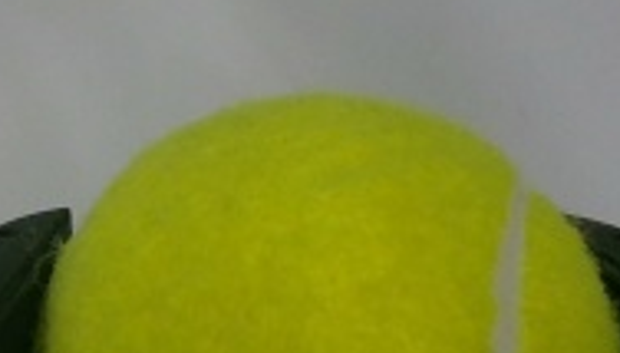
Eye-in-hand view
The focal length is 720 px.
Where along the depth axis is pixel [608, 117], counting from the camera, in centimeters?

23.6 cm

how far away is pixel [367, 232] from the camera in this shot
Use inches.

2.6 in

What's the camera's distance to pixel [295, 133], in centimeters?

7.4 cm

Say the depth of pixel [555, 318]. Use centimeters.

6.8 cm

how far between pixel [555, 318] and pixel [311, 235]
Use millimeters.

24 mm

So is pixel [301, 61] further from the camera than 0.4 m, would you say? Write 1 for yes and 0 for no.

0

